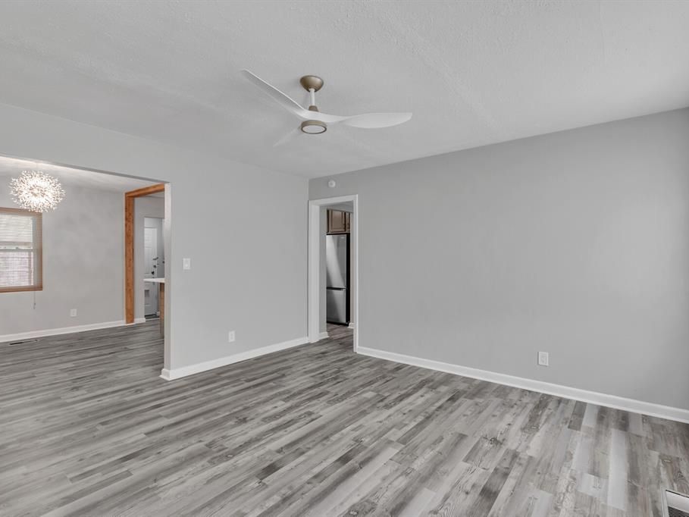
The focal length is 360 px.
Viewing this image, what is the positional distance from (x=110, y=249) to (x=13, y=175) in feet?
5.67

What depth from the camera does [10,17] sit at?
1.80 m

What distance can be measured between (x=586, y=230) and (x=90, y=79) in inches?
156

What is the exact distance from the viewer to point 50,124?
3.03 metres

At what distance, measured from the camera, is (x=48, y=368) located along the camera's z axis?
429cm

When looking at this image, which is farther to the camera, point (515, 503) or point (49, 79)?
point (49, 79)

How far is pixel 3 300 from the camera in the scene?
5635 millimetres

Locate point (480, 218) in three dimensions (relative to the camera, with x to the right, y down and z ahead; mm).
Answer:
(1437, -420, 3752)

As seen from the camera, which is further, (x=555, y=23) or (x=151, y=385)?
(x=151, y=385)

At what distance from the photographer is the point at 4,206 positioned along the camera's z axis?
565 cm

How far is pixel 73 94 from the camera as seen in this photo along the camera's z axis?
2.62m

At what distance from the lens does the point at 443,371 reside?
399cm

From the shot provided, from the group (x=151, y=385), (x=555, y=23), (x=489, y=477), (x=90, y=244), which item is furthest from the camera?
(x=90, y=244)

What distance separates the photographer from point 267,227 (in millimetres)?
4773

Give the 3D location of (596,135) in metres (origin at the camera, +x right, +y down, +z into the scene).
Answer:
(2.19, -1.07, 3.05)

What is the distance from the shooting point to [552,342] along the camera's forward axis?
3.29 meters

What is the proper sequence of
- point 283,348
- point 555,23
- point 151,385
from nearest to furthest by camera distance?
point 555,23 < point 151,385 < point 283,348

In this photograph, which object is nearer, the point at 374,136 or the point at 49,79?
the point at 49,79

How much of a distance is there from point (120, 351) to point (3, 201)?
10.0 ft

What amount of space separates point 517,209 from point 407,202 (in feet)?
4.17

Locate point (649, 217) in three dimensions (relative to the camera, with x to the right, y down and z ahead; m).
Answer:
(2.48, -0.33, 2.83)

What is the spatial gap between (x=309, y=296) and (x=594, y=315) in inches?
138

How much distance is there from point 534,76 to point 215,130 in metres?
2.62
